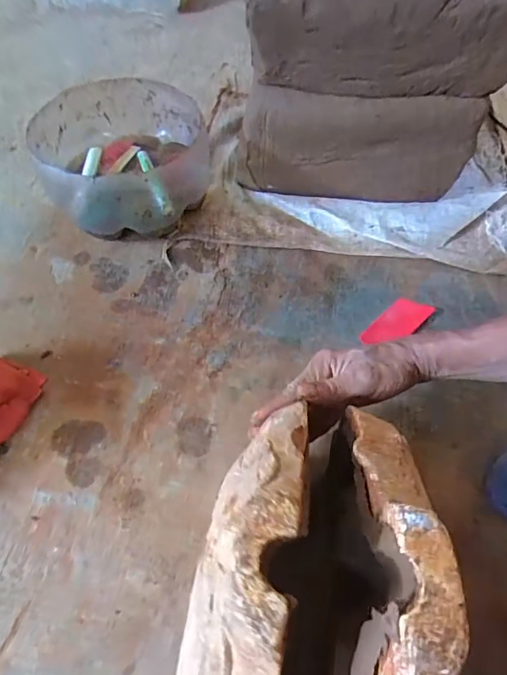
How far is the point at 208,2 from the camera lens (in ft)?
3.741

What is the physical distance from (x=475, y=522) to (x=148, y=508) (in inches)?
13.62

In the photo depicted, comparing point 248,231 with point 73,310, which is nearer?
point 73,310

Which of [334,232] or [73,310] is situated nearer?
[73,310]

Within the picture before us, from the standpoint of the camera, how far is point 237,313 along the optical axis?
58.2 centimetres

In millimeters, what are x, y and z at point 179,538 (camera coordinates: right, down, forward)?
(-75, 206, 438)

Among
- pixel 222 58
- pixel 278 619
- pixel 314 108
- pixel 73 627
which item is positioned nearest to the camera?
pixel 278 619

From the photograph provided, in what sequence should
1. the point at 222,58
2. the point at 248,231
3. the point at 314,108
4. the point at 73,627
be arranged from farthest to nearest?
1. the point at 222,58
2. the point at 248,231
3. the point at 314,108
4. the point at 73,627

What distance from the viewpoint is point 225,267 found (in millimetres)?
620

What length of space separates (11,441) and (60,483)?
0.083 metres

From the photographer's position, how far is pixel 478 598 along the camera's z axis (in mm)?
415

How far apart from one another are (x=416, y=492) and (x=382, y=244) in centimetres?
45.5

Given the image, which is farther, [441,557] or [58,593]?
[58,593]

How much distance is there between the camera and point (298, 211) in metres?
0.666

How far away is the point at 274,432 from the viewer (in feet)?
0.979

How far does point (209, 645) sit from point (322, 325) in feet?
1.346

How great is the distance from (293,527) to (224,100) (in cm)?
84.2

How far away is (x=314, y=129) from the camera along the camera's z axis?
0.586 m

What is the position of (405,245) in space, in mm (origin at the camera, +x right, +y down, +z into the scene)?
(224, -135, 629)

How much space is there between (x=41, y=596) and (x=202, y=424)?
0.224m

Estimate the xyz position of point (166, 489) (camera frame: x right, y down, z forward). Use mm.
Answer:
(-94, 164, 464)

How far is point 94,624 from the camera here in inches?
15.70

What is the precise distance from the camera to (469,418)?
50.0 cm
